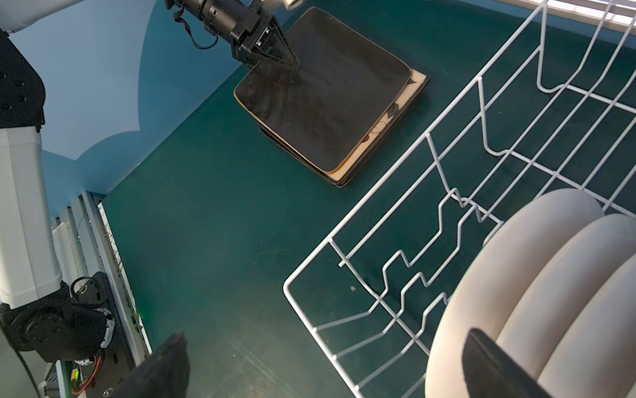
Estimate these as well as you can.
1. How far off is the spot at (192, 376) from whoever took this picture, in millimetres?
Close to 431 millimetres.
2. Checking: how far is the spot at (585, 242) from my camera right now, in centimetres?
Looks like 17.8 centimetres.
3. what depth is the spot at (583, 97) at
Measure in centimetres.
Looks like 37.0 centimetres.
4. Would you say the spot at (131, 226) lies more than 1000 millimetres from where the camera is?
nope
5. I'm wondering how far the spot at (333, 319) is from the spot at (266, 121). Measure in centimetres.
approx 30.3 centimetres
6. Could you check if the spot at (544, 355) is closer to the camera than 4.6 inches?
nope
